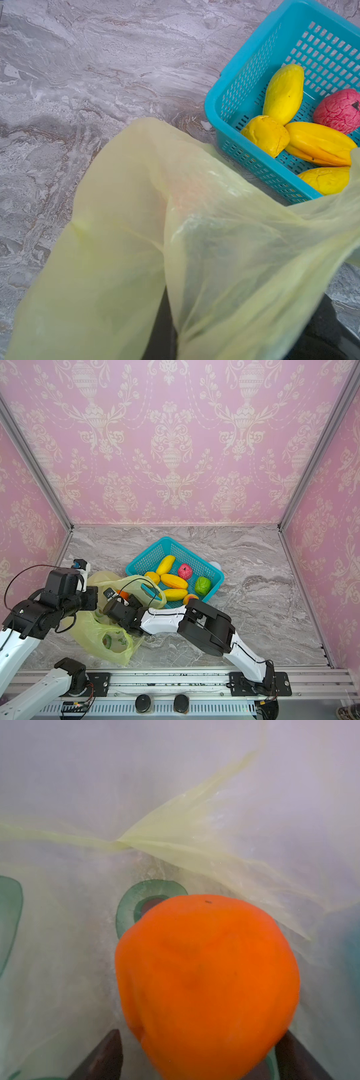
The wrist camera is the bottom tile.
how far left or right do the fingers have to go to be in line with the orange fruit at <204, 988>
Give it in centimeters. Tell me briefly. Roughly 0.3 cm to the right.
